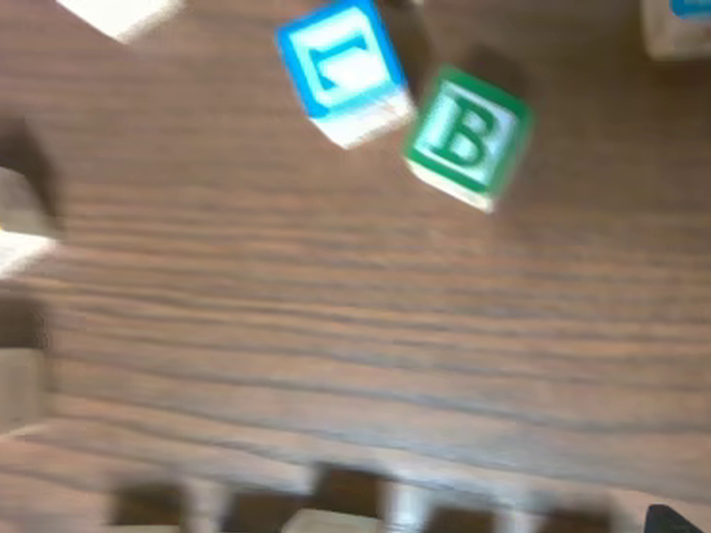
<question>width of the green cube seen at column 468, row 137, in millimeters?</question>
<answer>About 32 mm</answer>
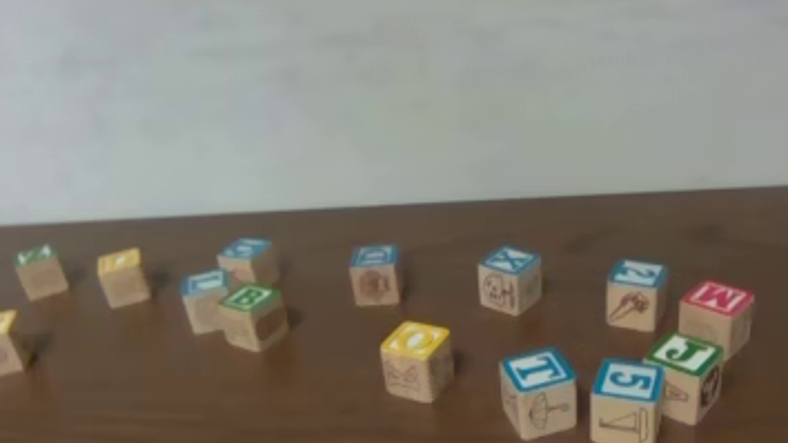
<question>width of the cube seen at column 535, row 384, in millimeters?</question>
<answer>About 36 mm</answer>
